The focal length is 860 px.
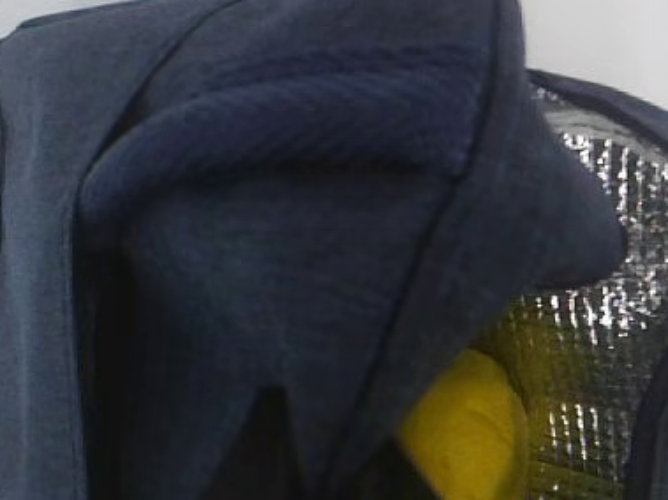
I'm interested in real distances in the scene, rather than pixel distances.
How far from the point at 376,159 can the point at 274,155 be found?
0.014 metres

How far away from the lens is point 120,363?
13.2 cm

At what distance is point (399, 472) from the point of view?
9.3 cm

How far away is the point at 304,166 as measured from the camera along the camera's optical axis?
118 millimetres

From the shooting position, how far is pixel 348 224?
0.369ft

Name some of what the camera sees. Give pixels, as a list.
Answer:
- lemon (466, 437)

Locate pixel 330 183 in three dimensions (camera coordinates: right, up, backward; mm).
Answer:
(0, 9, -116)

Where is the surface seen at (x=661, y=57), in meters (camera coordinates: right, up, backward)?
(0.114, 0.067, -0.306)

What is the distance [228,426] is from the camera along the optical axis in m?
0.117

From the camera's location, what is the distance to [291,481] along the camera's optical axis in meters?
0.092

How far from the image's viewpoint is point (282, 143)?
0.387 feet

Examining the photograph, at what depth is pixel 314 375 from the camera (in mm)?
104

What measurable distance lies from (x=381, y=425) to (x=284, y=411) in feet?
0.040
